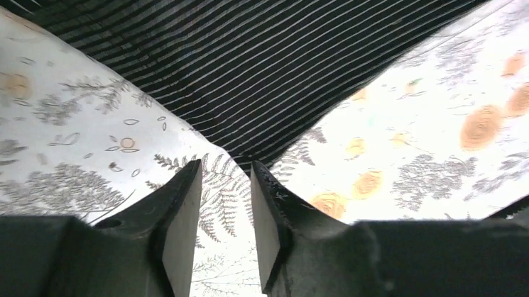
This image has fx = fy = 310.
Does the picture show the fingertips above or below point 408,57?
The fingertips appear below point 408,57 in the picture.
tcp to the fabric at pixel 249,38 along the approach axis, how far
That'd be 7.2 cm.
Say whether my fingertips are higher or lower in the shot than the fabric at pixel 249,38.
In the shot, the fingertips appear lower than the fabric at pixel 249,38.
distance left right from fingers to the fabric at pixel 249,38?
Probably 1.4 cm right.
